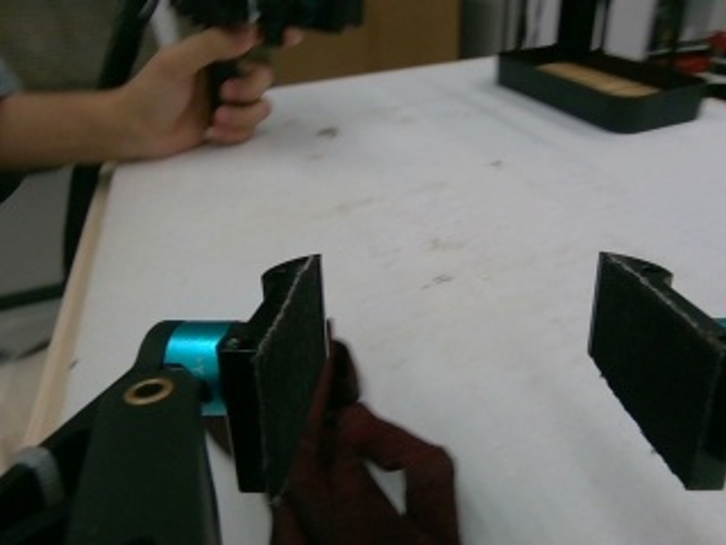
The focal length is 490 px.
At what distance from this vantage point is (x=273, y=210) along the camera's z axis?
0.315 m

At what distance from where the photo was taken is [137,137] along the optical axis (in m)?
0.393

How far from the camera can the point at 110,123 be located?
0.386 metres

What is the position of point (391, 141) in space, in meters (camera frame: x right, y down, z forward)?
(0.024, -0.106, 0.400)

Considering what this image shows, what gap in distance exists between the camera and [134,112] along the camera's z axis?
381mm

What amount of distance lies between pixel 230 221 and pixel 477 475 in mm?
218

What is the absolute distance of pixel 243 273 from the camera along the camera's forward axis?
0.258 m

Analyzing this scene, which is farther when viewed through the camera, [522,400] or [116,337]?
[116,337]

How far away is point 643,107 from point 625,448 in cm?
31.0

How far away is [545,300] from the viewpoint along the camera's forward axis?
21.6cm

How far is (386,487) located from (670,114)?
14.97 inches

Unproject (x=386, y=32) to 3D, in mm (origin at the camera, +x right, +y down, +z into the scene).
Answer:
(91, -894, 1833)

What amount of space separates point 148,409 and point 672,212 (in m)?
0.295

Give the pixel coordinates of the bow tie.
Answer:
[366, 466]

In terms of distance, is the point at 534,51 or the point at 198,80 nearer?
the point at 198,80

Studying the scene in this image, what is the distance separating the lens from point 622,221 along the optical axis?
0.266 m

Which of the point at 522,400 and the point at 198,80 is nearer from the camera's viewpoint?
the point at 522,400

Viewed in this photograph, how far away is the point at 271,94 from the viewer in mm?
546
